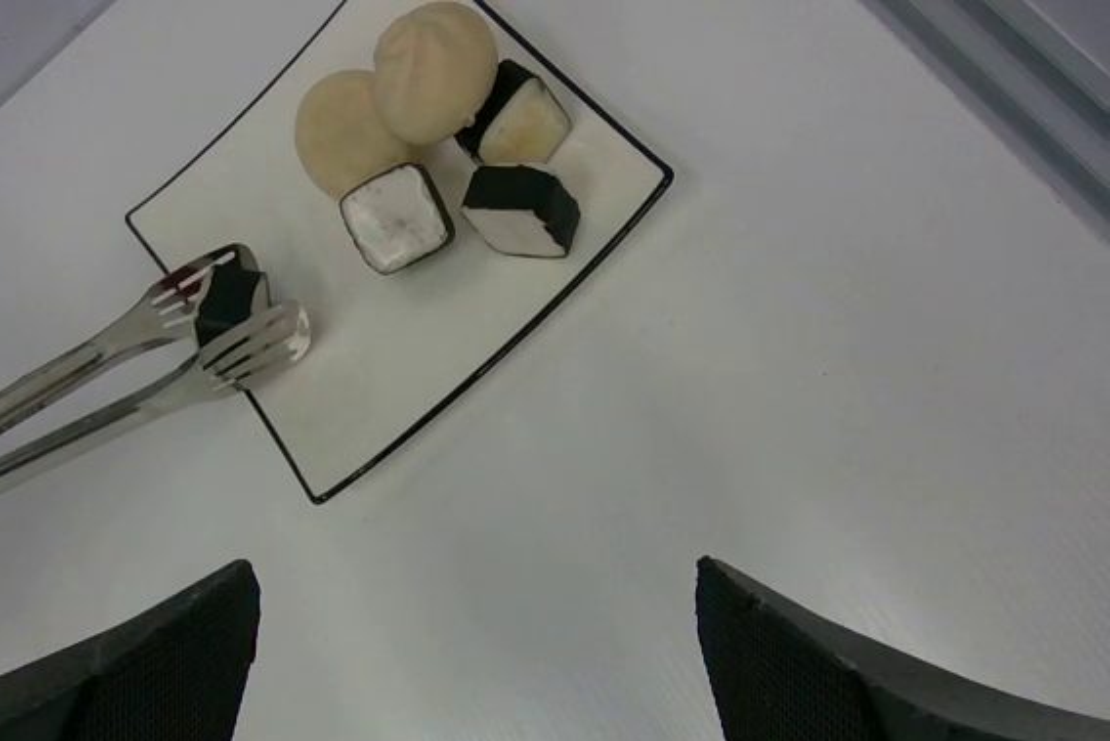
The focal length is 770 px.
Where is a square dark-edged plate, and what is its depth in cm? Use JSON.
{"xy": [413, 337], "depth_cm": 36.9}
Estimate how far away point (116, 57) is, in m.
0.484
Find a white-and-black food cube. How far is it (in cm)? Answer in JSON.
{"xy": [399, 225], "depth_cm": 34.8}
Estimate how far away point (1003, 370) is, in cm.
28.7
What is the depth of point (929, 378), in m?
0.295
